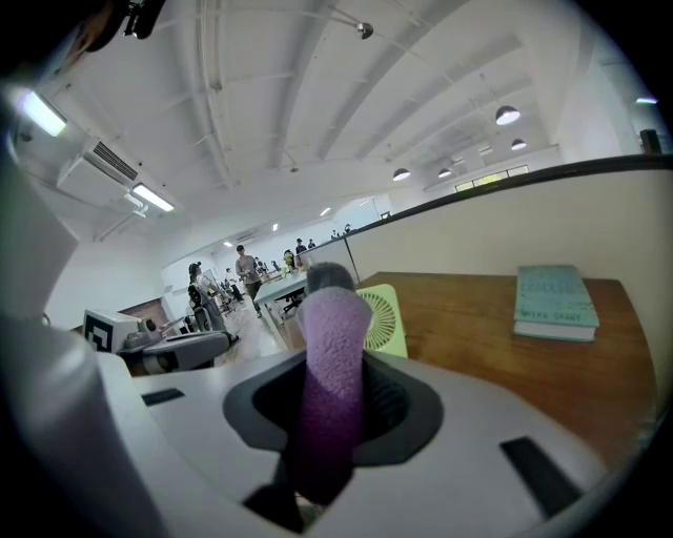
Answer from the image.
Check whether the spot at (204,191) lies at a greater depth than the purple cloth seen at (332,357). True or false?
true
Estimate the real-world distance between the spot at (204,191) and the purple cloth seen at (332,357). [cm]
About 483.1 centimetres, straight-line.
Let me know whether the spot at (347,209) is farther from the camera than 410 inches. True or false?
false
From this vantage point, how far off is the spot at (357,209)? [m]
It's roughly 5.241 metres from the lens.
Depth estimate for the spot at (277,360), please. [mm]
It's 79 millimetres away.
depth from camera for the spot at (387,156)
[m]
I'd estimate 4.488 metres.
